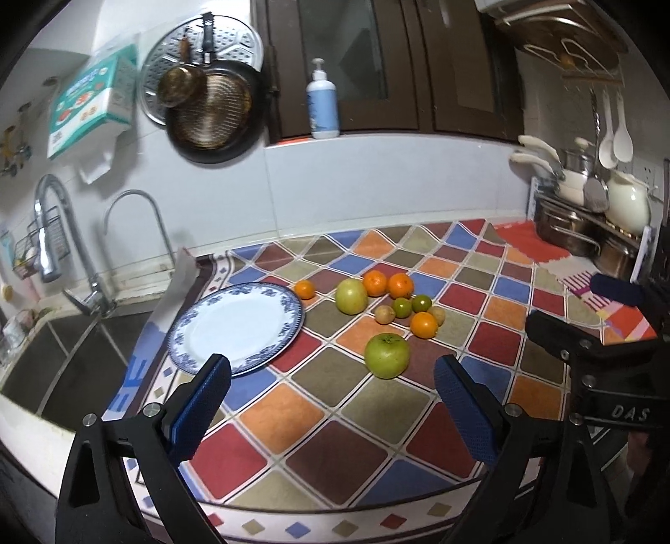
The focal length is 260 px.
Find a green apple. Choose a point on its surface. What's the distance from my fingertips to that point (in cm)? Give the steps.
Where the fingertips would meet: pixel (331, 351), depth ≈ 13.1 cm
Green apple: pixel (386, 350), depth ≈ 25.5 cm
Forward = object depth - fingertip depth = 25.5 - 13.1 = 12.4 cm
Right of the fingertips ≈ 5.7 cm
Down from the fingertips ≈ 3.3 cm
Total distance = √(forward² + right² + down²) = √(12.4² + 5.7² + 3.3²) = 14.0 cm
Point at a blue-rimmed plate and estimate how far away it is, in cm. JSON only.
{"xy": [235, 327], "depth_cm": 37.1}
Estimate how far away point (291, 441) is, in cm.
21.3
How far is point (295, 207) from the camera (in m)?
0.543
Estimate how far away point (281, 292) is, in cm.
42.5
